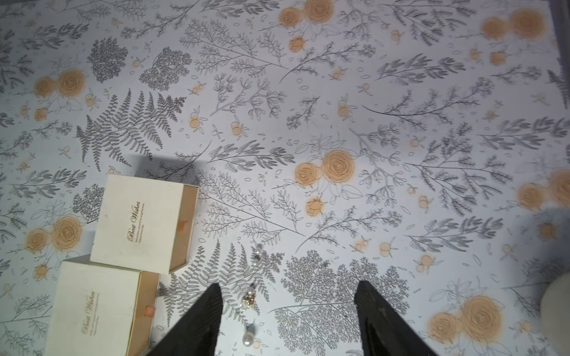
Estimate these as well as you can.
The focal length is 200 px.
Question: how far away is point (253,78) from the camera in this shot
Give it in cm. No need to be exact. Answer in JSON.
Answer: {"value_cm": 26}

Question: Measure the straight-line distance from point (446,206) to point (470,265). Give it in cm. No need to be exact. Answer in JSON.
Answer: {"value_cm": 6}

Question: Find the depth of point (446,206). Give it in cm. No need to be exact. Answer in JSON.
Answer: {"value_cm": 23}

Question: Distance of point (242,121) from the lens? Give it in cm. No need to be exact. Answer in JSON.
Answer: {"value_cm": 26}

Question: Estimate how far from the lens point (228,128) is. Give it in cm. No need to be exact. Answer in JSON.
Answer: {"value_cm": 26}

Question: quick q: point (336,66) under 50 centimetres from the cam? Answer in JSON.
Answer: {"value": true}

